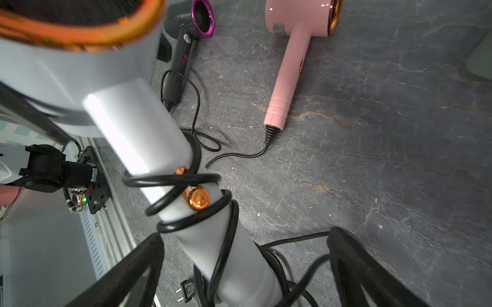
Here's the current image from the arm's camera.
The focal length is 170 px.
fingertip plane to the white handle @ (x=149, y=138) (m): 0.015
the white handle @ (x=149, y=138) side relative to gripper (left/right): left
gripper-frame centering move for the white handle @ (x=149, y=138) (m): left: 0.046 / up: 0.054
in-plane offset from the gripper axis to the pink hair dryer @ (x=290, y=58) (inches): right: 3.0 / up: 3.4
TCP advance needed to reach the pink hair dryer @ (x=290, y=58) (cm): 24.9
